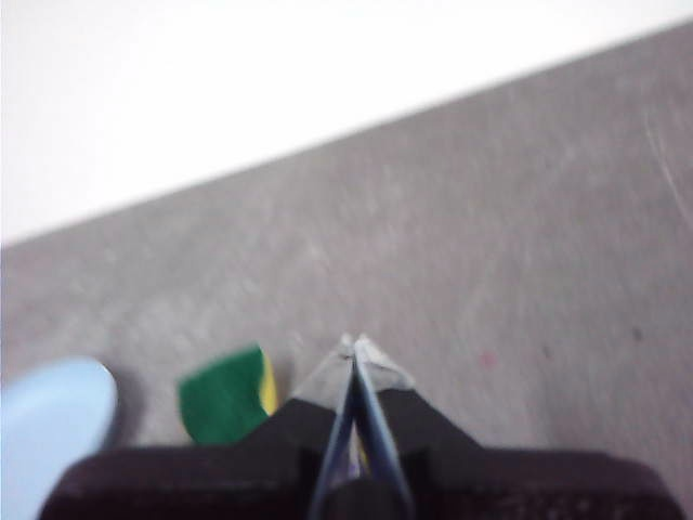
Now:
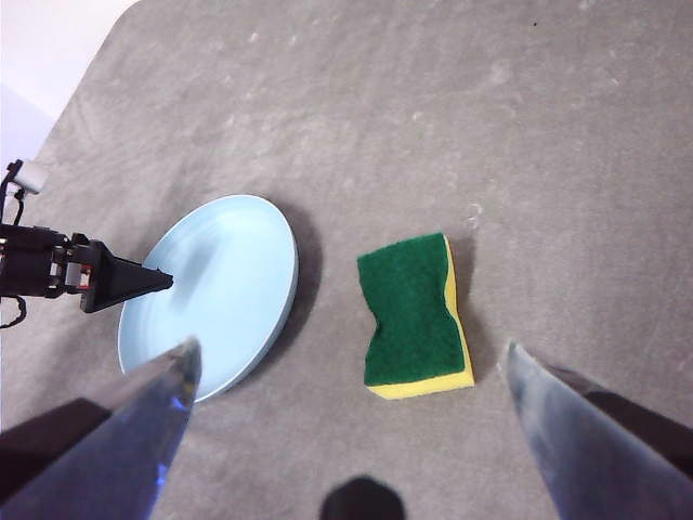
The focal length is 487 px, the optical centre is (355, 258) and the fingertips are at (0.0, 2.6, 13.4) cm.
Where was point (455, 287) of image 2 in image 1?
[273, 391]
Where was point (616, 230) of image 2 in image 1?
[403, 335]
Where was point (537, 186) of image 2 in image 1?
[344, 316]
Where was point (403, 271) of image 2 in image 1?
[222, 383]
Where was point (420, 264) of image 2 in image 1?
[238, 374]
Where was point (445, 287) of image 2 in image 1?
[260, 387]
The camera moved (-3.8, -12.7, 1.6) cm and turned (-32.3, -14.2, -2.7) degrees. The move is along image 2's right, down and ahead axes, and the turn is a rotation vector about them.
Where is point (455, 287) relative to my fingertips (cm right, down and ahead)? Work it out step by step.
Same point in image 1: (273, 391)
Lens distortion: small
Without the rotation = (273, 391) rotated by (32.3, 14.2, 2.7) degrees = (398, 106)
Parallax in y = 106 − 287 = -181 px
Pixels from centre = 106 − 258 = -152 px
Depth = (focal length × move down − pixels from centre × move ahead) ÷ parallax = (487 × (-12.7) − (-152) × 1.6) ÷ (-181) = (-6184.9 − (-243.2)) ÷ (-181) = -5941.7 ÷ (-181) = 32.8 cm
Right of the camera = (x − centre x) × depth ÷ focal length = (455 − 355) × 32.8 ÷ 487 = 6.7 cm
Down from the camera = (y − centre y) × depth ÷ focal length = (287 − 258) × 32.8 ÷ 487 = 2.0 cm
Offset = (right, down, depth) − fingertips = (6.7, 2.0, 32.8) − (0.0, 2.6, 13.4) = (6.7, -0.6, 19.4) cm
Between the fingers? no
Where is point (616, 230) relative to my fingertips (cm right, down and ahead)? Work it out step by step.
Same point in image 1: (403, 335)
Lens distortion: small
Without the rotation = (403, 335) rotated by (32.3, 14.2, 2.7) degrees = (546, 48)
Parallax in y = 48 − 230 = -182 px
Pixels from centre = 48 − 258 = -210 px
Depth = (focal length × move down − pixels from centre × move ahead) ÷ parallax = (487 × (-12.7) − (-210) × 1.6) ÷ (-182) = (-6184.9 − (-336)) ÷ (-182) = -5848.9 ÷ (-182) = 32.1 cm
Right of the camera = (x − centre x) × depth ÷ focal length = (616 − 355) × 32.1 ÷ 487 = 17.2 cm
Down from the camera = (y − centre y) × depth ÷ focal length = (230 − 258) × 32.1 ÷ 487 = -1.8 cm
Offset = (right, down, depth) − fingertips = (17.2, -1.8, 32.1) − (0.0, 2.6, 13.4) = (17.2, -4.4, 18.7) cm
Between the fingers? no
